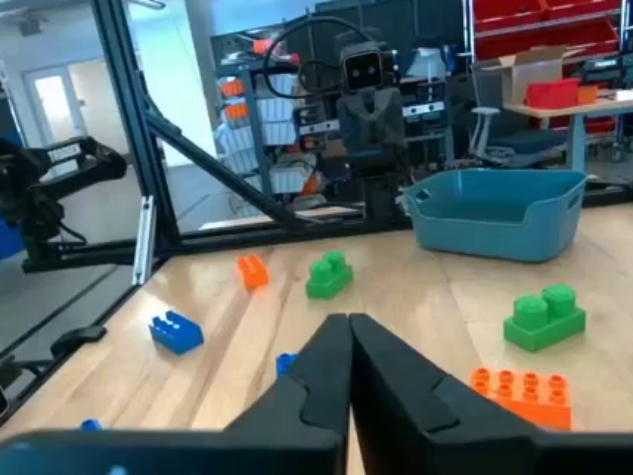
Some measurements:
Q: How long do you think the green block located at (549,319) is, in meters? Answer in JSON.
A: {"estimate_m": 0.062}
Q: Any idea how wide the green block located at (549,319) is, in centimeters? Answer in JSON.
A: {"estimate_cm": 4.2}
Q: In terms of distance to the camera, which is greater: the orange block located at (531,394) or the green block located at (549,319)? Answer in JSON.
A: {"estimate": "green block"}
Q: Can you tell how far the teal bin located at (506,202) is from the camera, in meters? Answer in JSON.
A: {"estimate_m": 0.655}
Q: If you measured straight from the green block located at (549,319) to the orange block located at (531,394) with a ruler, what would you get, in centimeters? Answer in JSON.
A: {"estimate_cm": 10.4}
